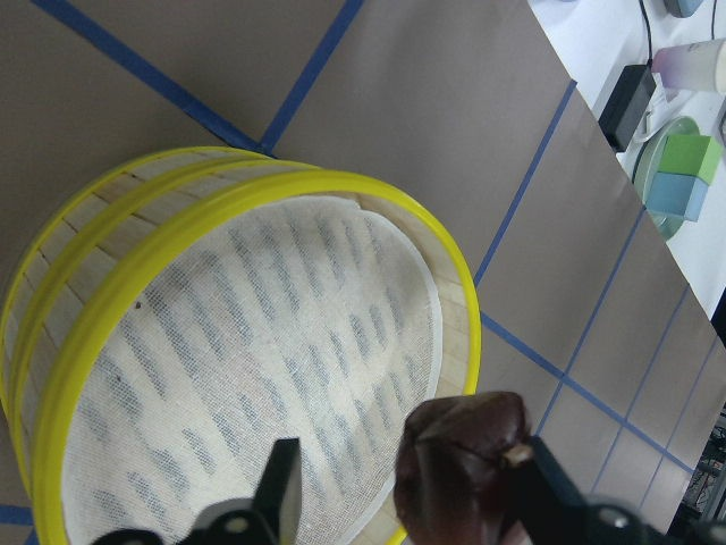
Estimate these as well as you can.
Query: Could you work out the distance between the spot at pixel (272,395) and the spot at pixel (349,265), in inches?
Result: About 3.0 inches apart.
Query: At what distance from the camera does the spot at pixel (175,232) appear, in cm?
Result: Close to 18.1 centimetres.
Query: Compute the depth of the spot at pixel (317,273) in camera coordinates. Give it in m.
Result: 0.260 metres.
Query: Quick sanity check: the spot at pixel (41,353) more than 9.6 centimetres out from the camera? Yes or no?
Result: yes
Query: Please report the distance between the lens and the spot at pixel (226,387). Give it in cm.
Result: Approximately 24.4 centimetres.
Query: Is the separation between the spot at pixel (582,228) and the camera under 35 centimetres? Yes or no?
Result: no
